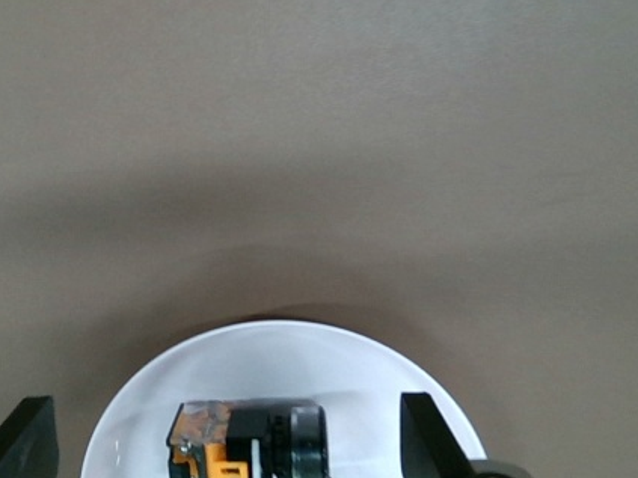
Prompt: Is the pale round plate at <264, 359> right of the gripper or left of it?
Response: right

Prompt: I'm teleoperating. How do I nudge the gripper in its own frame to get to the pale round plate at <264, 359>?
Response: 0.4 in right, 1.0 in down, 3.7 in forward

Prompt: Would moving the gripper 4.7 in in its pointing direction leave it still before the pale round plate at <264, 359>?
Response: no

